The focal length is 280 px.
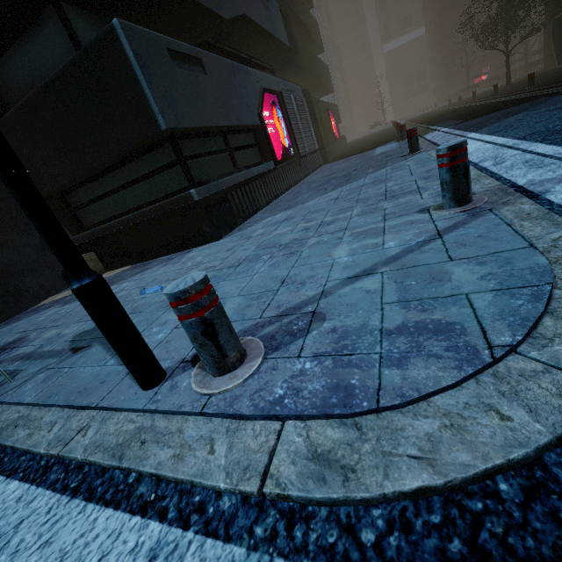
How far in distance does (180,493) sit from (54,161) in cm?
702

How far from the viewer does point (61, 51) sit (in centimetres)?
506

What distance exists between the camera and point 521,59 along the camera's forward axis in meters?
40.9

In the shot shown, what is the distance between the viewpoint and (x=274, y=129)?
8922 mm

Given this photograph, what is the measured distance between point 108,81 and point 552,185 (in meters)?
6.06

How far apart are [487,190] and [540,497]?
2899mm

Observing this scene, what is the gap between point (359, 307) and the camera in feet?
5.53

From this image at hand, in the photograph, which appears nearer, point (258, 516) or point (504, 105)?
point (258, 516)

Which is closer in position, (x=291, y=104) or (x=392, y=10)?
(x=291, y=104)

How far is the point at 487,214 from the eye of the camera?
7.32 feet

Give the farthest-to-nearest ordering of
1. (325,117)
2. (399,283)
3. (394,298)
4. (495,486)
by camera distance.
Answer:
(325,117) > (399,283) > (394,298) > (495,486)

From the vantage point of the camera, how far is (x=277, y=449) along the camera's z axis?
107 cm

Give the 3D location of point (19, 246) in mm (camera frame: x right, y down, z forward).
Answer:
(-5466, -726, 5879)

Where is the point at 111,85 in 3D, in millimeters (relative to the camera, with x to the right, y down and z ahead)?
(-2759, -3172, 4562)

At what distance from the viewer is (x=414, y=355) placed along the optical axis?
1.22 m

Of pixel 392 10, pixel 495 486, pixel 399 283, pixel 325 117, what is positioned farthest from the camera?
pixel 392 10

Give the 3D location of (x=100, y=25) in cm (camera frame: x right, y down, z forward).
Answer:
(-346, -491, 539)

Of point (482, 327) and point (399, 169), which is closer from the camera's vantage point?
point (482, 327)

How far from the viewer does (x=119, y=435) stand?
145cm

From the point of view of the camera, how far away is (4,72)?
564cm

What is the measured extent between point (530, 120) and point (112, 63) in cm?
763

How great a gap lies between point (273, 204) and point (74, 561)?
6992 millimetres

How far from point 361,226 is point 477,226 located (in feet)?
3.83
